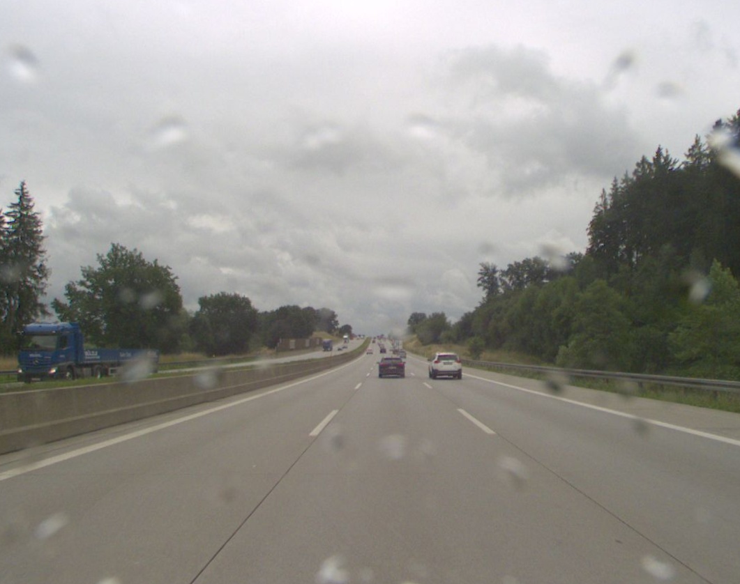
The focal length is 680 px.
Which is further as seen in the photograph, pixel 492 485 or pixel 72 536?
pixel 492 485

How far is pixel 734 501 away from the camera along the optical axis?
6.75m

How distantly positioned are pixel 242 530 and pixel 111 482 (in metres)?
3.18

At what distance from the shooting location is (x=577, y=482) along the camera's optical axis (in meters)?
7.86

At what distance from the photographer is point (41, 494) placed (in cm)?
748

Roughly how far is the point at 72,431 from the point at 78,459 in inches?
152

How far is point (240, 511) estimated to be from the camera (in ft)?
21.7

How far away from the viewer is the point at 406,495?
23.6ft

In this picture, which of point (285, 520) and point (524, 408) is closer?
point (285, 520)

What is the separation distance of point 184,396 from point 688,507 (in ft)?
56.7

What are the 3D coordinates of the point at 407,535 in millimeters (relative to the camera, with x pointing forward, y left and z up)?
(5698, -330, -2092)

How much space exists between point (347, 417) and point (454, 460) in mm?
7289

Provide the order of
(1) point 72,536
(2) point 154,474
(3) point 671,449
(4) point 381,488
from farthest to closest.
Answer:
(3) point 671,449 > (2) point 154,474 > (4) point 381,488 > (1) point 72,536

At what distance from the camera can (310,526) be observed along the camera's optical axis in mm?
5893

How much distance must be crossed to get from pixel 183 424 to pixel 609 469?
9974 millimetres

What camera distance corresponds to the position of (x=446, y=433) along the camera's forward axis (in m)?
13.1

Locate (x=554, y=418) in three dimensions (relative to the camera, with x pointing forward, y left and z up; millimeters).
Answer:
(15675, -4347, -2980)

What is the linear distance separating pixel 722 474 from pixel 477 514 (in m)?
3.99

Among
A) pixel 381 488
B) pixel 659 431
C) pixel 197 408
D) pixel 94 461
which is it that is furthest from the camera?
pixel 197 408

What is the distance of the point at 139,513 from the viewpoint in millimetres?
6473

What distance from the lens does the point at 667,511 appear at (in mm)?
6347

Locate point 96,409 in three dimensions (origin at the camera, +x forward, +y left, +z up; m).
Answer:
(14.86, 6.05, -2.61)

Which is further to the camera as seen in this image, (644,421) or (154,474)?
(644,421)
